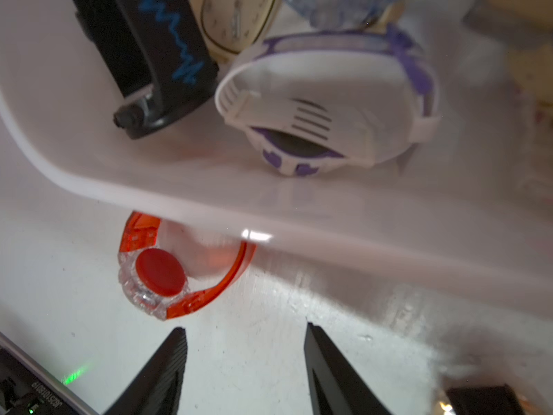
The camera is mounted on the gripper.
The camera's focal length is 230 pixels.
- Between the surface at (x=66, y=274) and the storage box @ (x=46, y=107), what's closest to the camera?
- The storage box @ (x=46, y=107)
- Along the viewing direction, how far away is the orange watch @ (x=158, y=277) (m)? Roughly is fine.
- 0.12 meters
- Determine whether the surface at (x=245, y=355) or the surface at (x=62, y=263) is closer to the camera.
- The surface at (x=245, y=355)
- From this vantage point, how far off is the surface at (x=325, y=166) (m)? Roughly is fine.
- 0.08 meters
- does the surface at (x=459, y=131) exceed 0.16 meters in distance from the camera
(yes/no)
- No
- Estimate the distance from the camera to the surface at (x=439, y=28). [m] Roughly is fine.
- 0.09 meters
